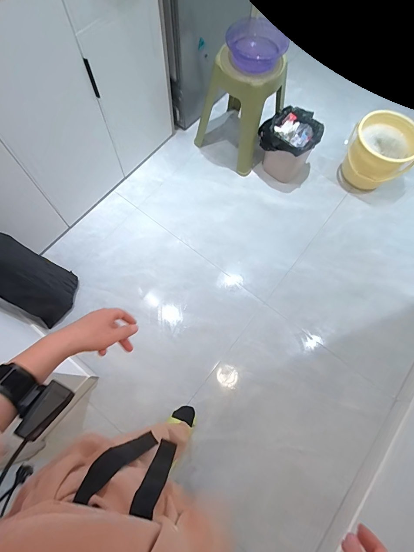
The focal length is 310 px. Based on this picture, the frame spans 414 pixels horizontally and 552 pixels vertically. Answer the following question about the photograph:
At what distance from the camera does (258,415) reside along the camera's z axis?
4.426 feet

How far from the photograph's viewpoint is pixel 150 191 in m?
1.718

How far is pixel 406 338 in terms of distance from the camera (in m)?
1.371

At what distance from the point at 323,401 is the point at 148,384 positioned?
77.3 centimetres

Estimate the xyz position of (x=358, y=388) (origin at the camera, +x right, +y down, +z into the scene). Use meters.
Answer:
(0.658, 0.488, 1.330)

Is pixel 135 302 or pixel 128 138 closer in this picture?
pixel 135 302

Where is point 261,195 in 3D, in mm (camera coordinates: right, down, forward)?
(308, -453, 1736)

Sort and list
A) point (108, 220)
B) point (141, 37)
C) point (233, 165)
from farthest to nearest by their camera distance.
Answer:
point (233, 165) > point (108, 220) > point (141, 37)

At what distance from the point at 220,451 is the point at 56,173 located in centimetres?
147.4

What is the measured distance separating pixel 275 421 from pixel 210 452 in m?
0.307

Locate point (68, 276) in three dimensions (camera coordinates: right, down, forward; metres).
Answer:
(-0.613, 0.001, 1.365)

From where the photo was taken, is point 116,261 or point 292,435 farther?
point 116,261

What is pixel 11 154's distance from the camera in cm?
125.8

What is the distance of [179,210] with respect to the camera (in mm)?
1699

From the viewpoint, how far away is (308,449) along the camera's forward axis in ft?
4.242

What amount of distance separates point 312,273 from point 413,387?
0.636m

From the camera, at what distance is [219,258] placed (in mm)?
1597

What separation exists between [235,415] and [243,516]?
0.369 meters

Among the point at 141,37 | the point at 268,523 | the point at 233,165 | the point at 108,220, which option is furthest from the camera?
the point at 233,165

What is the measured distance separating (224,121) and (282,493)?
1.974 m

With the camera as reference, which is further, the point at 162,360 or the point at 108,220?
the point at 108,220

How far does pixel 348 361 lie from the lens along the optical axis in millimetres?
1375

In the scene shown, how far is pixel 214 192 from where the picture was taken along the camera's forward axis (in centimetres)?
173.3
